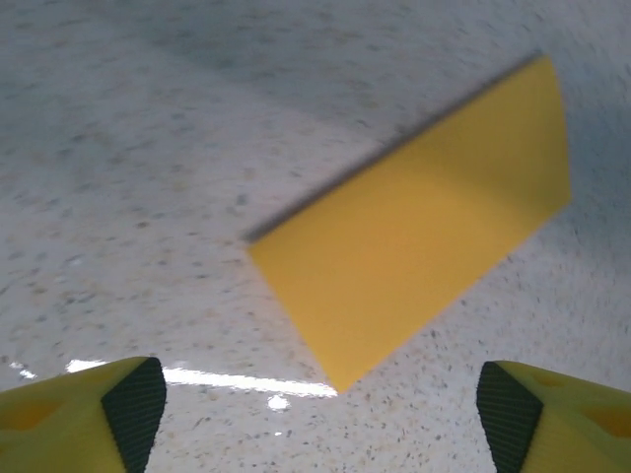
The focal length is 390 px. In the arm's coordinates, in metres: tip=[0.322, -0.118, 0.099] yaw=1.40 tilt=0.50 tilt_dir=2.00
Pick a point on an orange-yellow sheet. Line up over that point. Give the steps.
Orange-yellow sheet: pixel (360, 268)
Spot straight below the gripper: (241, 276)
Gap right in the picture ≈ 0.060 m
Gap up in the picture ≈ -0.003 m
Picture right, in the arm's axes = (cos(yaw), sin(yaw)) = (cos(1.40), sin(1.40)) = (0.170, 0.985)
Picture up, in the arm's axes = (-sin(yaw), cos(yaw)) = (-0.985, 0.170)
Move = gap right × picture right + gap up × picture up = 0.060 × (0.170, 0.985) + (-0.003) × (-0.985, 0.170) = (0.013, 0.059) m
New position = tip + move = (0.322, -0.118) + (0.013, 0.059) = (0.335, -0.059) m
Distance to move = √(0.013² + 0.059²) = 0.060 m
Already lined up (within 0.02 m)? 0.060 ≥ 0.02, so no
